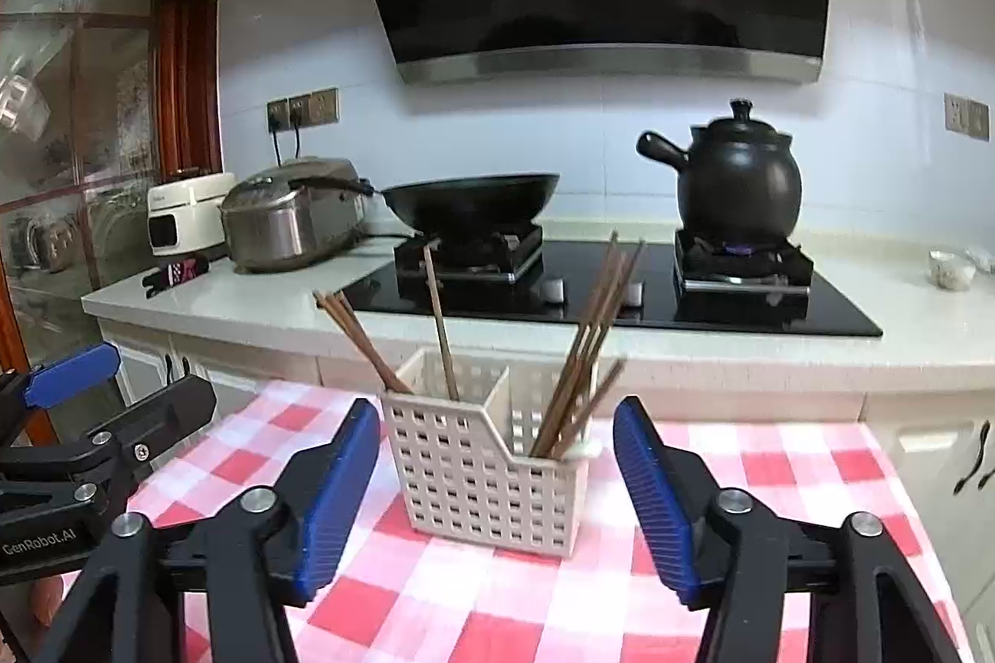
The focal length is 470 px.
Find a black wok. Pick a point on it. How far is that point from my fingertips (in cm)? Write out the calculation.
Where the fingertips would meet: pixel (499, 422), depth: about 12.9 cm
Black wok: pixel (452, 208), depth: about 70.8 cm
Forward = object depth - fingertip depth = 70.8 - 12.9 = 57.9 cm
Right of the fingertips: about -6.6 cm
Down from the fingertips: about -16.3 cm
Distance = sqrt(forward^2 + right^2 + down^2) = sqrt(57.9^2 + (-6.6)^2 + (-16.3)^2) = 60.5 cm
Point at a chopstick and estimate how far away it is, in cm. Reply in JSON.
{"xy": [337, 305], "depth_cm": 27.7}
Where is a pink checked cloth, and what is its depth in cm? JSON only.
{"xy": [447, 658], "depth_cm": 25.0}
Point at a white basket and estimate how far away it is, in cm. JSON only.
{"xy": [469, 481], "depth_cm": 33.6}
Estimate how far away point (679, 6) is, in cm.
71.0
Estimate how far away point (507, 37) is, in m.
0.846
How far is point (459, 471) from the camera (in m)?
0.330
